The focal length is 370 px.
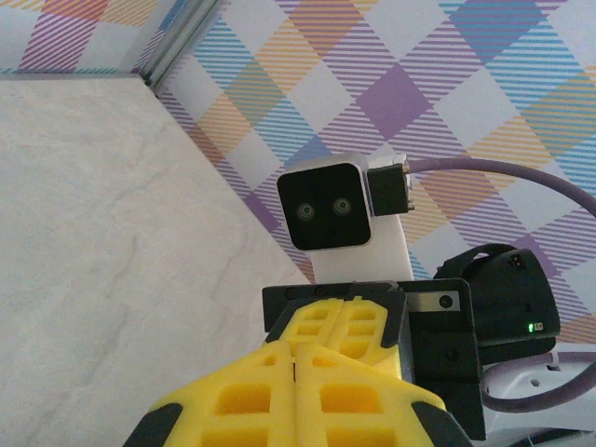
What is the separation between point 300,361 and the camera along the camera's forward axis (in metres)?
0.08

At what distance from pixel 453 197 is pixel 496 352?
17.33 inches

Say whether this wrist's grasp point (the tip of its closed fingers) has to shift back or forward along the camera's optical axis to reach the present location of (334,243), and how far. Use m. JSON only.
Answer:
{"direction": "forward", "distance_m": 0.087}

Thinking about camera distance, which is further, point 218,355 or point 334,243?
point 218,355

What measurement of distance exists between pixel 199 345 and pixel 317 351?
38.5cm

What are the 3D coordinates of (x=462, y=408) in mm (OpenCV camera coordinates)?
(72, 78, 154)

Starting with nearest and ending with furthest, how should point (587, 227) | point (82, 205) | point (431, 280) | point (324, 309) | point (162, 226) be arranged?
point (324, 309), point (431, 280), point (82, 205), point (162, 226), point (587, 227)

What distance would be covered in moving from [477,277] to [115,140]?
494mm

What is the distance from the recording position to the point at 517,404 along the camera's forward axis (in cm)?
23.0

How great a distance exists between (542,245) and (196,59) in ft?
2.28

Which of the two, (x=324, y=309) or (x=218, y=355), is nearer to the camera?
(x=324, y=309)

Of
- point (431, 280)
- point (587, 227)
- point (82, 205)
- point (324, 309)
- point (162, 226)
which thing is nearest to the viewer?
point (324, 309)

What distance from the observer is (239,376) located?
7.2 centimetres

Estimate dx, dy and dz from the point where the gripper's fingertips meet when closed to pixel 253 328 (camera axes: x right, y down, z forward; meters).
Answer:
(-0.055, 0.110, 0.420)

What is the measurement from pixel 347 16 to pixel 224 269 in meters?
0.44

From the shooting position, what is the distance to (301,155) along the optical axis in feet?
2.24

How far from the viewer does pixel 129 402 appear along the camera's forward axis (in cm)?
34.2

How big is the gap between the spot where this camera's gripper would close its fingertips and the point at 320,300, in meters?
0.07

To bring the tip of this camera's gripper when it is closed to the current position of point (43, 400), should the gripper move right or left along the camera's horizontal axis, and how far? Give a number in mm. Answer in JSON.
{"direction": "left", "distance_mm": 205}

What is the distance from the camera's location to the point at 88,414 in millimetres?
313

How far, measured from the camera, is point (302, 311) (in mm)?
153

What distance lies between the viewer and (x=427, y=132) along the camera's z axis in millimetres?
596

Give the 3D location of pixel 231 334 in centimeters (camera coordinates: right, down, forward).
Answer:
(-8.0, 14.4, 47.7)

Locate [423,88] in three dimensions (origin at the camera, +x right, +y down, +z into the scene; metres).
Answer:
(0.207, -0.215, 0.576)

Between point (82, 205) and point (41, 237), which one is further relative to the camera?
point (82, 205)

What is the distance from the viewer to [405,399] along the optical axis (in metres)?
0.06

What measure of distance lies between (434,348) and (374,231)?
60 mm
